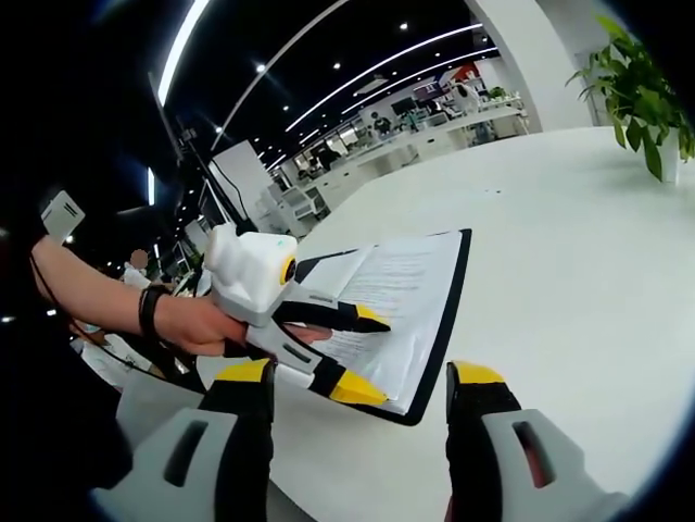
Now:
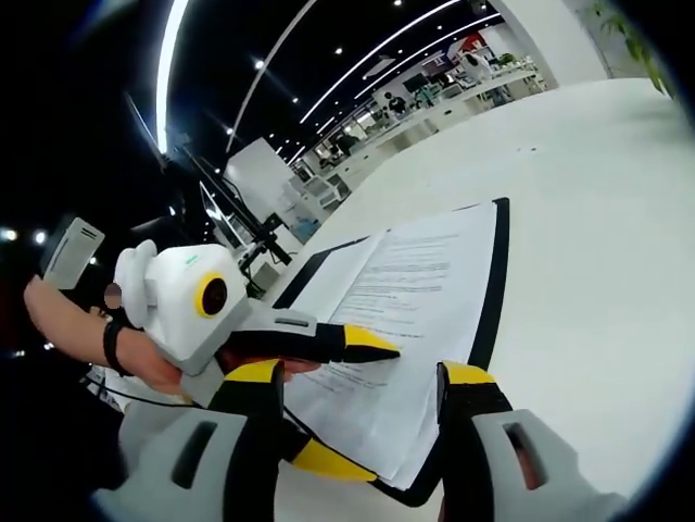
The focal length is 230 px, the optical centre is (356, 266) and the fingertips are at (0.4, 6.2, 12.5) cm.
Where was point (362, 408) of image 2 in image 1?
[365, 363]
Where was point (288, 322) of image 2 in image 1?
[318, 298]
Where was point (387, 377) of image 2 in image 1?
[381, 345]
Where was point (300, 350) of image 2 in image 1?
[325, 320]
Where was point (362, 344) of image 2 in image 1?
[368, 317]
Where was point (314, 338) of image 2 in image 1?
[337, 311]
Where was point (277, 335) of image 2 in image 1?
[311, 307]
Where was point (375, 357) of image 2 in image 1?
[374, 329]
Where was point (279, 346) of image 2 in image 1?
[311, 315]
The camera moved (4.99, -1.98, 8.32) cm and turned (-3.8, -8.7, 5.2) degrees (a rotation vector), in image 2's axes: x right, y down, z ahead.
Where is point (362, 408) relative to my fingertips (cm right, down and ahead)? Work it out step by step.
Match in image 1: (365, 363)
Lens distortion: too large to triangulate
Depth ≈ 15.2 cm
Right of the camera ≈ 0.5 cm
Down from the camera ≈ 10.8 cm
From the fingertips = (right, down, depth) − fingertips = (0.5, 10.8, 15.2) − (0.4, 6.2, 12.5) = (0.1, 4.6, 2.7) cm
Is that point where the fingertips would close? no
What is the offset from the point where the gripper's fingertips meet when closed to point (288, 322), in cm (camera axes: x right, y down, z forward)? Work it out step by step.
Match in image 1: (318, 298)
Lens distortion: small
Corrected for the turn = (318, 298) rotated by (3.8, 8.7, -5.2) degrees = (356, 284)
Disparity in x = 356 − 288 = 68 px
Pixels from centre = 356 − 356 = 0 px
Depth = (focal length × move right − pixels from centre × move ahead) / disparity = (230 × 4.99 − 0 × 8.32) / 68 = (1147.7 − 0) / 68 = 1147.7 / 68 = 16.9 cm
Right of the camera ≈ -5.3 cm
Down from the camera ≈ 4.3 cm
From the fingertips = (right, down, depth) − fingertips = (-5.3, 4.3, 16.9) − (0.4, 6.2, 12.5) = (-5.7, -1.9, 4.4) cm
Is that point where the fingertips would close? no
